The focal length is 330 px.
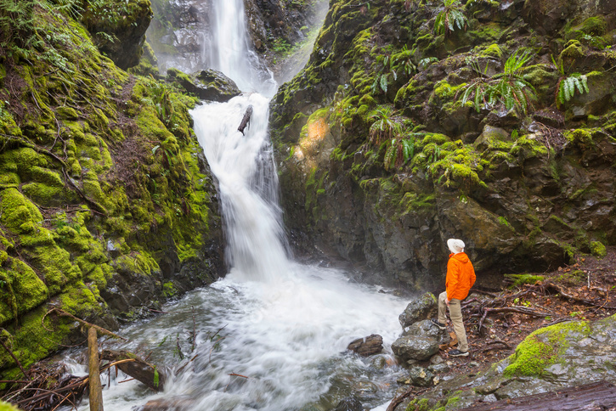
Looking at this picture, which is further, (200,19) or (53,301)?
(200,19)

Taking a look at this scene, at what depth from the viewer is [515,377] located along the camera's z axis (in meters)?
3.52

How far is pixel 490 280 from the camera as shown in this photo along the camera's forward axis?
599cm

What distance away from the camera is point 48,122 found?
19.6 feet

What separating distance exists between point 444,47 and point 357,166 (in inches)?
138

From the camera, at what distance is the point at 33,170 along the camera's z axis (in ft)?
17.9

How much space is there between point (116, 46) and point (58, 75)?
10.2ft

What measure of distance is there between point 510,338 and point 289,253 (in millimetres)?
6821

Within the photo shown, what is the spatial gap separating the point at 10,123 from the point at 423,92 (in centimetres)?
784

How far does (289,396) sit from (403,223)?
400 centimetres

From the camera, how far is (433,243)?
673 cm

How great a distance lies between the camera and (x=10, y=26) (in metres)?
5.57

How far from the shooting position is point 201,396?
4.85 meters

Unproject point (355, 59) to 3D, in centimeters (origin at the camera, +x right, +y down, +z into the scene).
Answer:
(146, -444, 961)

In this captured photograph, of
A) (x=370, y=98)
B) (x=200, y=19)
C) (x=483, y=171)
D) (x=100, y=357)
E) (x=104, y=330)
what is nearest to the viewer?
(x=104, y=330)

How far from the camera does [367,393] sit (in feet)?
15.5

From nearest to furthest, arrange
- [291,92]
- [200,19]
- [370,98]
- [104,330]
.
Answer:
[104,330], [370,98], [291,92], [200,19]

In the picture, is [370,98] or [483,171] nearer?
[483,171]

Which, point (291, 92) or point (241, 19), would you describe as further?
point (241, 19)

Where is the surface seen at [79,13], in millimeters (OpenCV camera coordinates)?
(-5364, -4569, 7694)

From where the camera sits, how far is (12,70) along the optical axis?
5691mm

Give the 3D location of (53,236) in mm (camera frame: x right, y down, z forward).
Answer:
(-3880, 448, 5264)

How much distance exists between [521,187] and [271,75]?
55.7ft
